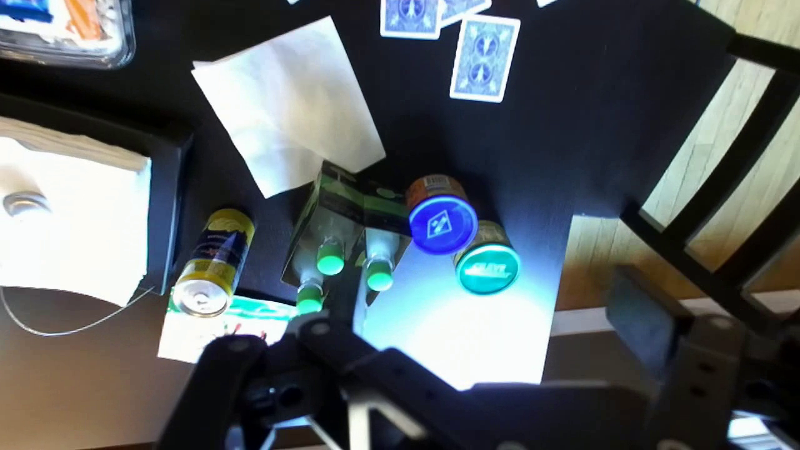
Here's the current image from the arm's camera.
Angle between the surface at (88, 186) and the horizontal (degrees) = 4°
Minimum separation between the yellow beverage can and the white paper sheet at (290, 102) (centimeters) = 3.2 centimeters
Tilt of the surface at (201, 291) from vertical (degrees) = 87°
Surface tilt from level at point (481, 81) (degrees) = 0°
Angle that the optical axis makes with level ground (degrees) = 57°
